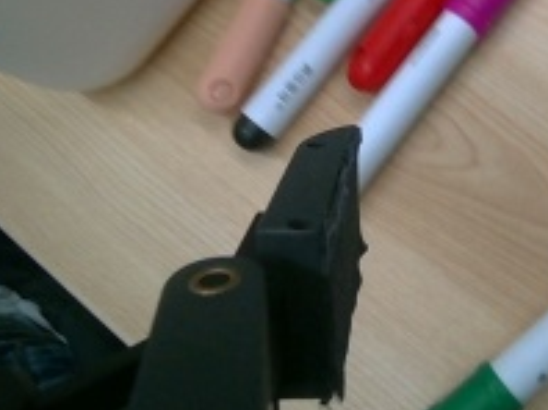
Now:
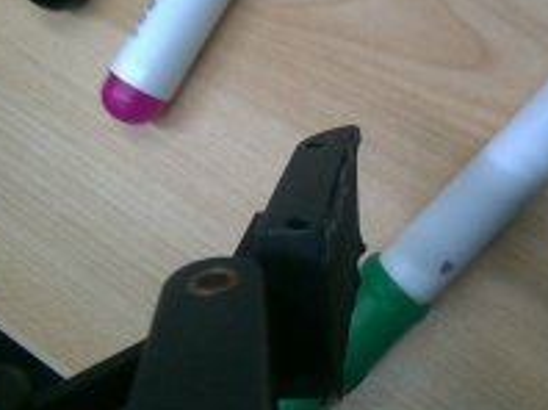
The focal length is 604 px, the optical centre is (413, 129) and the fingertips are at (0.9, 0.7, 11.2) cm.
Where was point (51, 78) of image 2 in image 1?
[237, 199]
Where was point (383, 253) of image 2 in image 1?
[492, 362]
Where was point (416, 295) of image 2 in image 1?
[517, 395]
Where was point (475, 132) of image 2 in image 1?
out of view
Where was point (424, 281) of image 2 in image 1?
[524, 385]
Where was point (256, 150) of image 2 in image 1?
[393, 273]
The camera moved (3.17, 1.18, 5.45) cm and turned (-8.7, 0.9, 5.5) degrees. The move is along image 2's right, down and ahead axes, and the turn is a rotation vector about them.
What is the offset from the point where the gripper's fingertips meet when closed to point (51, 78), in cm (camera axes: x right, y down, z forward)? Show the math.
Same point in image 1: (237, 199)
Lens distortion: small
Corrected for the turn = (237, 199) rotated by (8.7, -0.9, -5.5) degrees = (231, 124)
Disparity in x = 231 - 51 = 180 px
Pixels from centre = 231 - 413 = -182 px
Depth = (focal length · move right - pixels from centre · move ahead) / disparity = (604 · 3.17 - (-182) · 5.45) / 180 = (1914.68 - (-991.9)) / 180 = 2906.58 / 180 = 16.1 cm
Right of the camera ≈ -9.8 cm
Down from the camera ≈ -1.4 cm
Offset = (right, down, depth) - fingertips = (-9.8, -1.4, 16.1) - (0.9, 0.7, 11.2) = (-10.7, -2.1, 4.9) cm
Between the fingers? no
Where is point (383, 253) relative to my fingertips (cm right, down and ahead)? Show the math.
Same point in image 1: (492, 362)
Lens distortion: small
Corrected for the turn = (492, 362) rotated by (8.7, -0.9, -5.5) degrees = (496, 254)
Disparity in x = 496 - 383 = 113 px
Pixels from centre = 496 - 413 = 83 px
Depth = (focal length · move right - pixels from centre · move ahead) / disparity = (604 · 3.17 - 83 · 5.45) / 113 = (1914.68 - 452.35) / 113 = 1462.33 / 113 = 12.9 cm
Right of the camera = (x - centre x) · depth / focal length = (383 - 413) · 12.9 / 604 = -0.6 cm
Down from the camera = (y - centre y) · depth / focal length = (253 - 129) · 12.9 / 604 = 2.6 cm
Offset = (right, down, depth) - fingertips = (-0.6, 2.6, 12.9) - (0.9, 0.7, 11.2) = (-1.5, 1.9, 1.7) cm
Between the fingers? no
